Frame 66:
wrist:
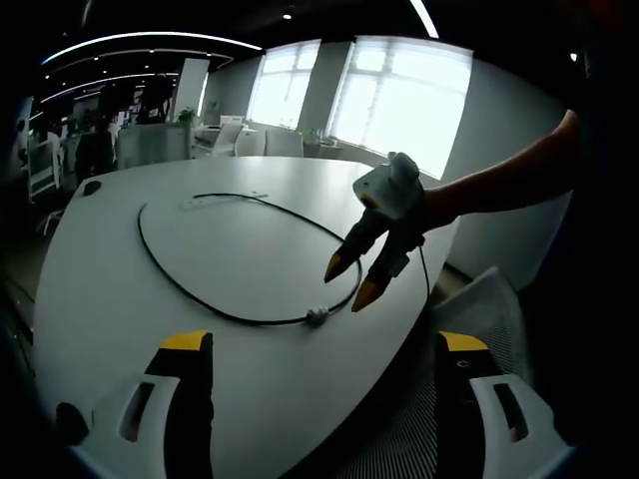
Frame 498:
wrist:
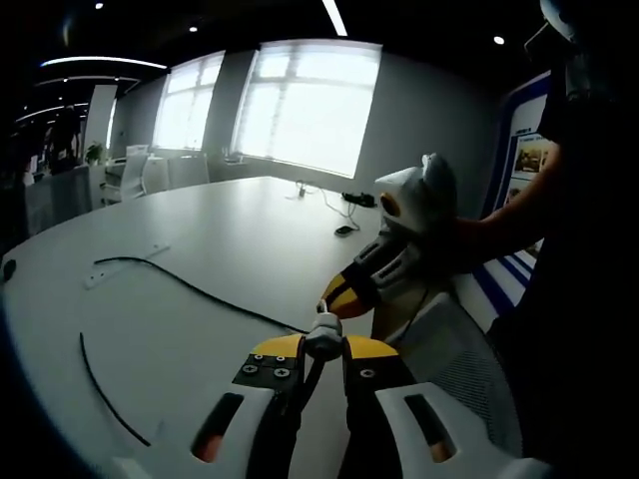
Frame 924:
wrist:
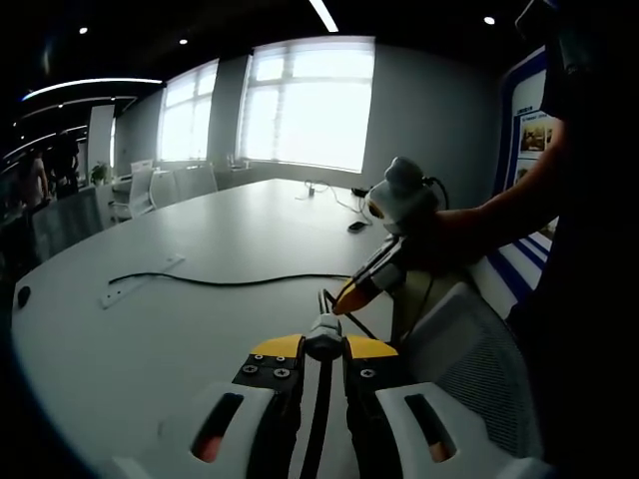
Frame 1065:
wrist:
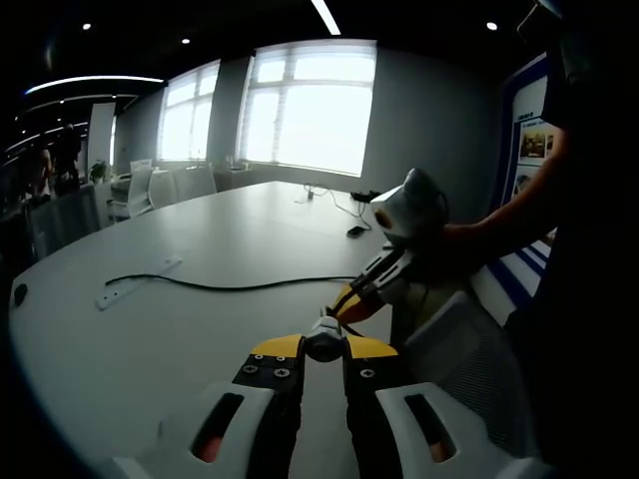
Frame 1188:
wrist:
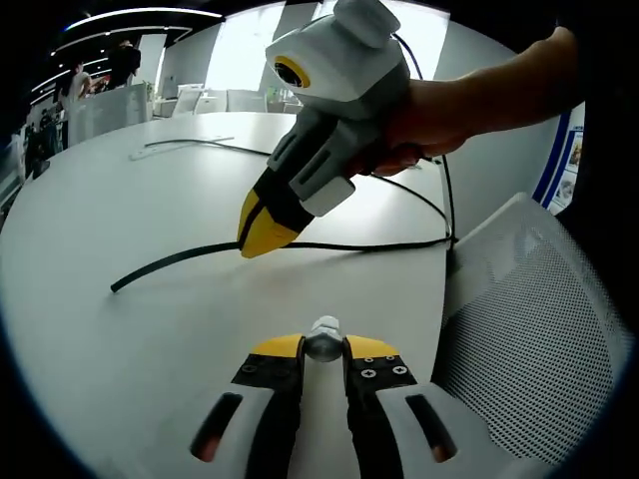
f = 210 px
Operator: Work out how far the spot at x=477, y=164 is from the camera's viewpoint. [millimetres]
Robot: Roughly 1603 millimeters.
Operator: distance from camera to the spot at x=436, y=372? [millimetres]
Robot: Roughly 155 millimeters.
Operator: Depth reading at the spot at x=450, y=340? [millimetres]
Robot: Roughly 181 millimeters.
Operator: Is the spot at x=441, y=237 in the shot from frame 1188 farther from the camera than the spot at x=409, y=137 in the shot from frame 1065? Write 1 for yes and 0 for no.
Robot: 0
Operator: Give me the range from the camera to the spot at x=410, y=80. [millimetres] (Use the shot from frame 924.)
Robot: Roughly 1591 millimeters.
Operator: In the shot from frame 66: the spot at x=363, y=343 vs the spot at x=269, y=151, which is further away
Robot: The spot at x=269, y=151.
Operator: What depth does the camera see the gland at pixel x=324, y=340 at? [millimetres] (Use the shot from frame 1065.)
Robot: Roughly 110 millimeters.
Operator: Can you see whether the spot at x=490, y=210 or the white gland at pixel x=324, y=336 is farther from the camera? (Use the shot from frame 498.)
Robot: The spot at x=490, y=210.
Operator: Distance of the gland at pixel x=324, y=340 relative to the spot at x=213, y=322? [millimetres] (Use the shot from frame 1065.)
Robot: Roughly 337 millimeters.
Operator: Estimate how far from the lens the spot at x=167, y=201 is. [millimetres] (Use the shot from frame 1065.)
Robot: Roughly 2655 millimeters.
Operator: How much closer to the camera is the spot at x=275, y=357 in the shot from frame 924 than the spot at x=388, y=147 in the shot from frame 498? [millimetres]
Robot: 1892 millimeters.
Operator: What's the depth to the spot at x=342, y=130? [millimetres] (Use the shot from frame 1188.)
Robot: Roughly 117 millimeters.
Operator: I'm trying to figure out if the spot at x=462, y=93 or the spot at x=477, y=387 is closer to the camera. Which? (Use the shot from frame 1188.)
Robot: The spot at x=462, y=93.
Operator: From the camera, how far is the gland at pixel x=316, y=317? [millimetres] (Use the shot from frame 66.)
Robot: Roughly 298 millimeters.
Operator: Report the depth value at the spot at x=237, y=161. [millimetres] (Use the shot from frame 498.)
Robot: Roughly 2599 millimeters.
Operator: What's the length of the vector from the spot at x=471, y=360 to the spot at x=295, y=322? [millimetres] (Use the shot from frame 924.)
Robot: Roughly 318 millimeters.
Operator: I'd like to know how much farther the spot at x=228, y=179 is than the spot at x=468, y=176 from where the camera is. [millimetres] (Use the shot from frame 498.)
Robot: Roughly 706 millimeters.
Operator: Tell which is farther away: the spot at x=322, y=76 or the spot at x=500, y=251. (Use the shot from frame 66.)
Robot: The spot at x=322, y=76.
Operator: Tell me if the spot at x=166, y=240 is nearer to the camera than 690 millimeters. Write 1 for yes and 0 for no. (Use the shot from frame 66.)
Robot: 1
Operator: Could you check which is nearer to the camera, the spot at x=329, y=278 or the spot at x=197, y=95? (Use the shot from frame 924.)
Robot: The spot at x=329, y=278.
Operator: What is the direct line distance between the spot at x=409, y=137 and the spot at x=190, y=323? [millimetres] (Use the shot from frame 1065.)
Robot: Roughly 2267 millimeters.
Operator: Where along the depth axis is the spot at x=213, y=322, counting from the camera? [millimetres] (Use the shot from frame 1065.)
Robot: Roughly 350 millimeters.
